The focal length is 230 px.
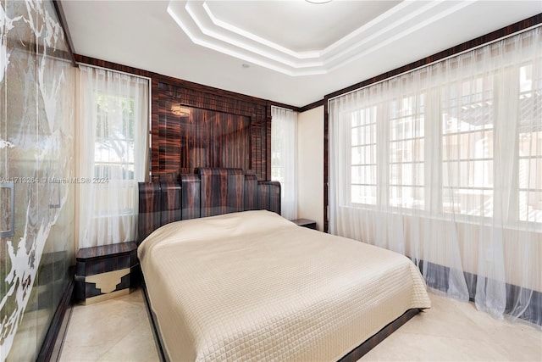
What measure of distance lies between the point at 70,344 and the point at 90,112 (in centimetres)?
208

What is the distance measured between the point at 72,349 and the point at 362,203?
3146 millimetres

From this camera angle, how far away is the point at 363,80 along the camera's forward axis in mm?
2986

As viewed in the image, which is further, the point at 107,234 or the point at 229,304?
the point at 107,234

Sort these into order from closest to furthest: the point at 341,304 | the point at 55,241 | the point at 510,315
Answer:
1. the point at 341,304
2. the point at 55,241
3. the point at 510,315

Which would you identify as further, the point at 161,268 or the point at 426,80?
the point at 426,80

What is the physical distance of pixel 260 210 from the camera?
3.17 metres

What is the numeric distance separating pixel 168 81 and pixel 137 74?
1.09 ft

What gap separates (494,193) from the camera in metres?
2.01

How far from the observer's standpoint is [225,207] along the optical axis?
3.07m

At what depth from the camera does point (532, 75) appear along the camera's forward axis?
183 centimetres

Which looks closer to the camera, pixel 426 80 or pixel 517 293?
pixel 517 293

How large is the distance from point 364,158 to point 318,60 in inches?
53.9

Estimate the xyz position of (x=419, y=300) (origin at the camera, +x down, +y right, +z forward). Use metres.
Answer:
(0.94, 1.17, 1.82)

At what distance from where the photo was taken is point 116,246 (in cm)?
242

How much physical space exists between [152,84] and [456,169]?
339cm

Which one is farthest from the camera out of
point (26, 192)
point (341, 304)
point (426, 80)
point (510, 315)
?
point (426, 80)

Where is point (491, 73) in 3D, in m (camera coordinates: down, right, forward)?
(-0.95, 1.95, 2.04)

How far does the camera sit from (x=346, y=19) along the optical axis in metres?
2.07

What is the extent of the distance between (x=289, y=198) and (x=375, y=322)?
8.28ft

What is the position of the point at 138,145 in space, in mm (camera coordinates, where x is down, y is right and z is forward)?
(-409, -1525, 2650)

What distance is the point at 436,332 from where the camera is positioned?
5.71ft

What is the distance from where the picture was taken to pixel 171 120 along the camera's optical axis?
285 centimetres
